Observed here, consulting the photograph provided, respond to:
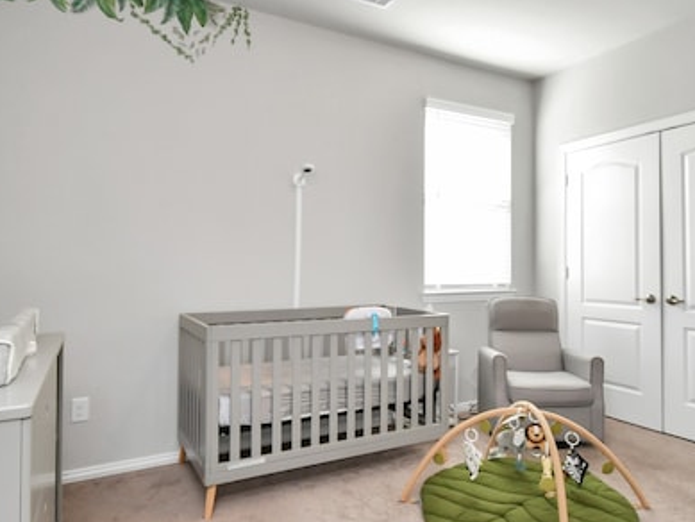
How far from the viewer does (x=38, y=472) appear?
107 cm

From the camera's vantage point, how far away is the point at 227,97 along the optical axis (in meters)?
2.94

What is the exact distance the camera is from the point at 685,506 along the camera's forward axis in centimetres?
219

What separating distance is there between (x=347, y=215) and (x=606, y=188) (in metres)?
1.80

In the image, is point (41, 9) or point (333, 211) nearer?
point (41, 9)

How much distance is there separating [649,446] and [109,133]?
3387 millimetres

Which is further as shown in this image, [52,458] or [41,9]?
[41,9]

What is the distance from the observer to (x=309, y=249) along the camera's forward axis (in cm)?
316

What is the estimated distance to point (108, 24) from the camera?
2.66 metres

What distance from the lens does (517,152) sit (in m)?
4.02

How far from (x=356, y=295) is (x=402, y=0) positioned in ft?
5.72

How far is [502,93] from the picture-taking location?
395 cm

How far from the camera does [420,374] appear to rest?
2.74 m

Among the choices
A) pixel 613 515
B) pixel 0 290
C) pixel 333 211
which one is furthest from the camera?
pixel 333 211

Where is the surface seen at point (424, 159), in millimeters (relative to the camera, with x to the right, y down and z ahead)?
(540, -701, 3591)

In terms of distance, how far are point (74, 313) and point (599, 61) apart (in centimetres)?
362

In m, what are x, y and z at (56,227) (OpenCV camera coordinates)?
(-1.37, -0.16, 2.55)

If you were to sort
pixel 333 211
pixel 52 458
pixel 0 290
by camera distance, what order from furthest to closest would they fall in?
pixel 333 211
pixel 0 290
pixel 52 458

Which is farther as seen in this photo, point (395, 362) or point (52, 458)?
point (395, 362)

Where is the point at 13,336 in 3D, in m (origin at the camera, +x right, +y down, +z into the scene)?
(-0.65, 0.15, 1.05)

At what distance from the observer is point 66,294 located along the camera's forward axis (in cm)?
257

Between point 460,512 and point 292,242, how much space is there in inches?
66.6

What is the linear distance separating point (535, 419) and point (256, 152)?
201 centimetres
